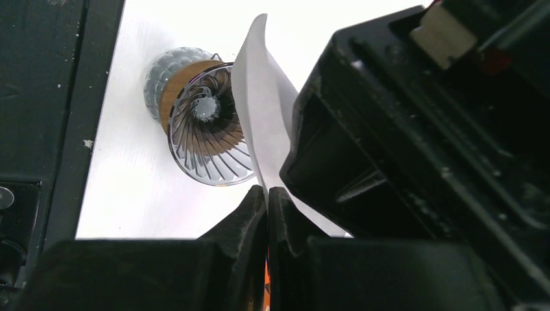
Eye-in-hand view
How much extra depth does the dripper at 206,123 have over pixel 358,175?
8.7 inches
Report the depth difference of pixel 308,37 with respect to the down-pointing coffee filter at 259,97.
12.0 inches
Report the depth value at pixel 48,141.
12.4 inches
Pixel 307,103 — depth?
2.4 inches
dist the down-pointing coffee filter at 259,97 to pixel 159,216?
14.2 inches
Quick one: depth of pixel 159,216?
16.5 inches
When you look at this picture and think about how far things are from the camera, which would you say is nearer, pixel 301,19 or pixel 229,294?
Pixel 229,294
